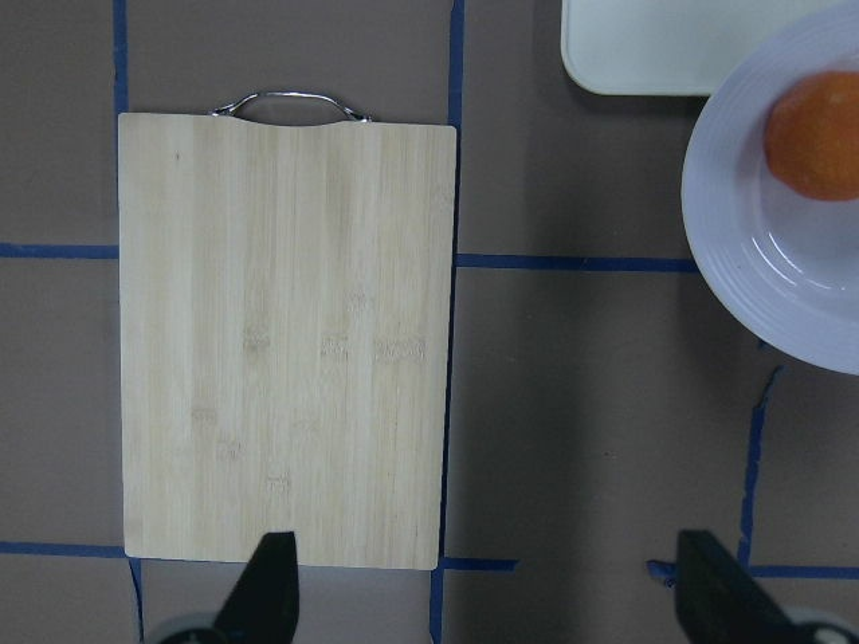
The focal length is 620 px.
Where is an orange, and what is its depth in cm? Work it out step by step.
Position in the image: (812, 124)
Endpoints: (811, 75), (811, 197)
Apparent size = 197 − 75 = 122 px
Actual size ≈ 7.4 cm
Depth = focal length × actual size ÷ apparent size = 620 × 7.4 ÷ 122 = 37.6 cm
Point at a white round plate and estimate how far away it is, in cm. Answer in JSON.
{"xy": [776, 251], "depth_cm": 42.3}
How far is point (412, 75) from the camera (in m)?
0.439
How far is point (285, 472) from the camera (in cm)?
46.3
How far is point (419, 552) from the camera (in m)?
0.475
